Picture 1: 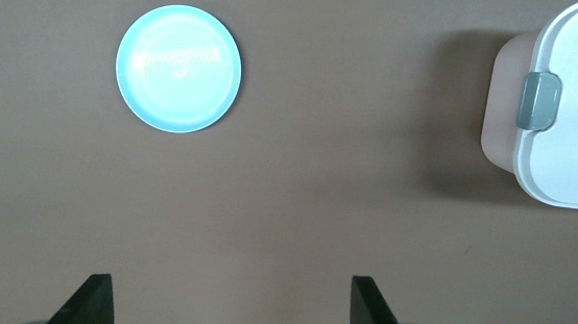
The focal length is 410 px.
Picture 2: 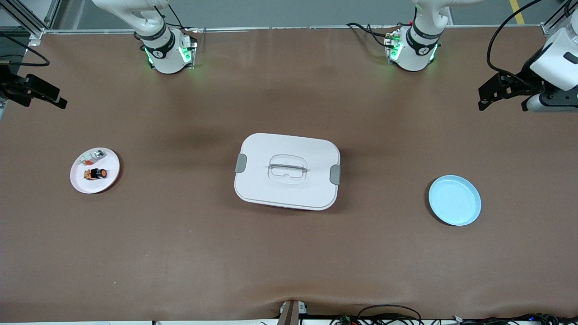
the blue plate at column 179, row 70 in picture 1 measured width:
0.187 m
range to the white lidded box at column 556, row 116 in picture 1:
0.449 m
